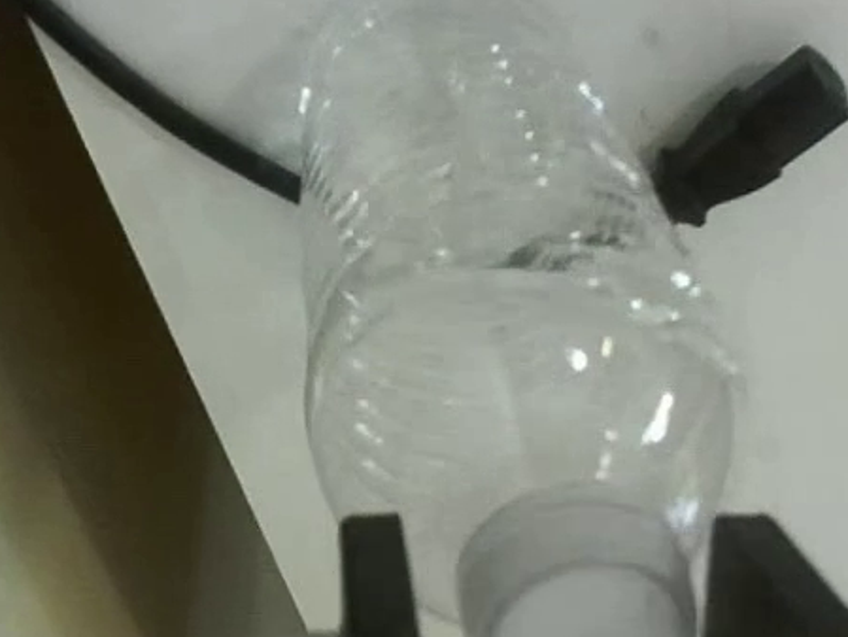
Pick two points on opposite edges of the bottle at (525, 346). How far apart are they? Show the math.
Actual size: about 5.9 cm
Edge pixels: (311, 350), (719, 343)
Size in pixels = sqrt((719 - 311)^2 + (350 - 343)^2) = 408 px
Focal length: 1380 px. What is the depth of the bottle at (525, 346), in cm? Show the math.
Distance from the camera = focal length * actual size / size in pixels = 1380 * 5.9 / 408 = 20.0 cm
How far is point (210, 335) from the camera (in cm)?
37.2
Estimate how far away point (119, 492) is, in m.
0.471
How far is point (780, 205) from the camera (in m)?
0.350
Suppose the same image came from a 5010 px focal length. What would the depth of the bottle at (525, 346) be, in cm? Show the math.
Distance from the camera = focal length * actual size / size in pixels = 5010 * 5.9 / 408 = 72.4 cm
